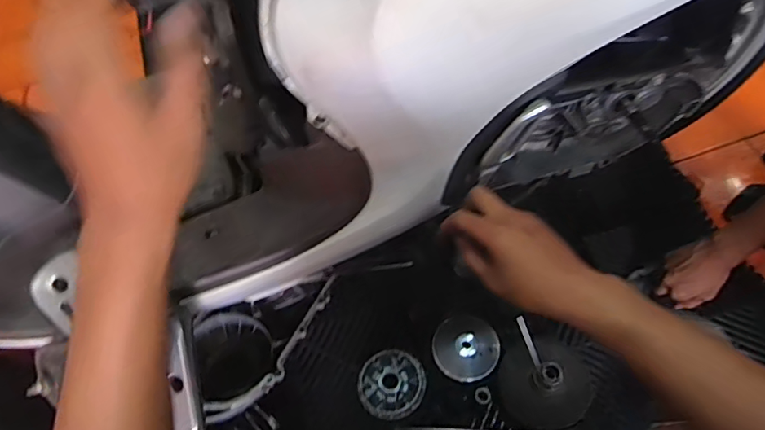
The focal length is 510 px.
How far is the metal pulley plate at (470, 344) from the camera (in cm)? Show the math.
Endpoints: (431, 348), (500, 348)
True size ≈ 11.6 cm
Apparent size = 500 - 431 = 69 px
Distance from the camera = focal length * true size / apparent size = 510 * 11.6 / 69 = 85.7 cm
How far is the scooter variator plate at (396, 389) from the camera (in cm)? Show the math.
Endpoints: (391, 348), (391, 420)
True size ≈ 11.7 cm
Apparent size = 420 - 348 = 72 px
Distance from the camera = focal length * true size / apparent size = 510 * 11.7 / 72 = 82.9 cm
